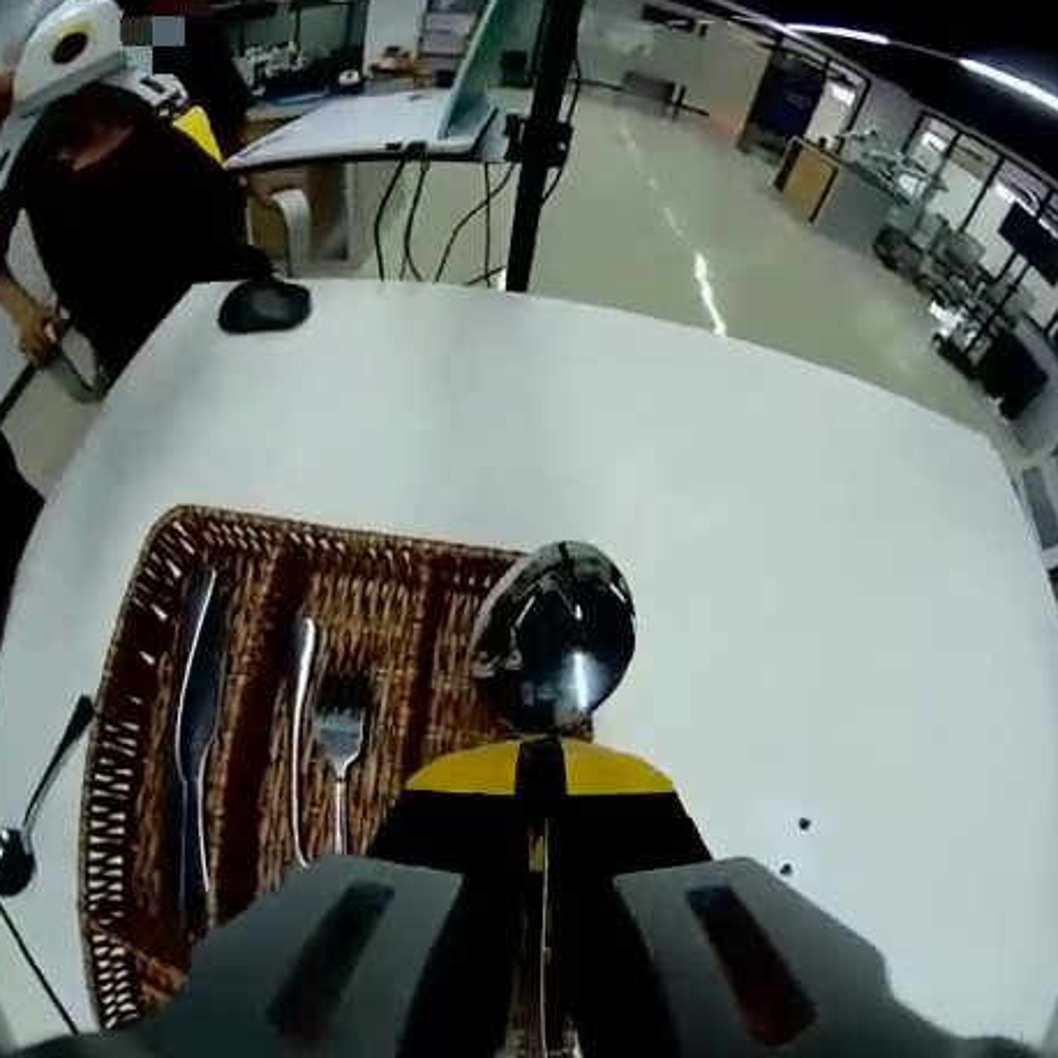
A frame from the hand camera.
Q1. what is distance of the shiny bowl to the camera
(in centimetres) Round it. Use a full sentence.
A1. The shiny bowl sits 13 cm from the camera.

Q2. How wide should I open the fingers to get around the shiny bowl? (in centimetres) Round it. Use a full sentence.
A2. The estimated width of the shiny bowl is 5 cm.

